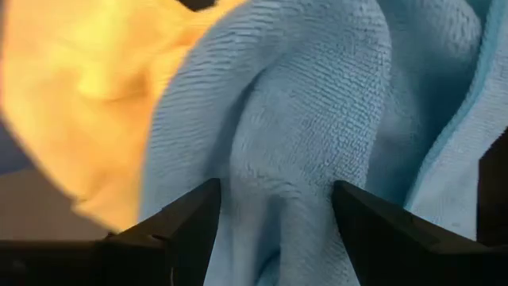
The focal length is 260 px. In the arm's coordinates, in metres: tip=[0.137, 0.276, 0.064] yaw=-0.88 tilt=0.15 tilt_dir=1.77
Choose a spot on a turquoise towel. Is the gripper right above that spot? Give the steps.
Turquoise towel: pixel (318, 143)
Going straight down, the gripper lands at: (280, 189)
Gap right in the image: about 0.014 m
Gap up in the image: about 0.021 m
Image right, in the arm's axes = (cos(yaw), sin(yaw)) = (cos(-0.88), sin(-0.88)) = (0.637, -0.771)
Image up, in the arm's axes = (-sin(yaw), cos(yaw)) = (0.771, 0.637)
Move = gap right * image right + gap up * image up = 0.014 * (0.637, -0.771) + 0.021 * (0.771, 0.637) = (0.025, 0.003) m
New position = tip + move = (0.137, 0.276) + (0.025, 0.003) = (0.162, 0.279) m
Length of the move = sqrt(0.025^2 + 0.003^2) = 0.025 m
Lined up (within 0.02 m)? 0.025 >= 0.02, so no
